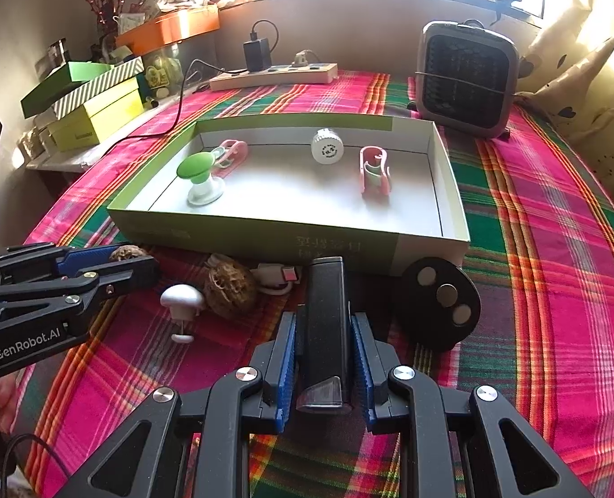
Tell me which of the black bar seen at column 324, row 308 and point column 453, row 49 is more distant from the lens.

point column 453, row 49

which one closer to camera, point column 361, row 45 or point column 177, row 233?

point column 177, row 233

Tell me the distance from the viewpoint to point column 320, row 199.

about 19.9 cm

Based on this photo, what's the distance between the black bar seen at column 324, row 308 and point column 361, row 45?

about 61.5 cm

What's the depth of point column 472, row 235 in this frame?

about 16.5 cm

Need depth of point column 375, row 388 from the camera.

about 7.0 cm

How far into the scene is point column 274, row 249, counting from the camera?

about 15.2 cm

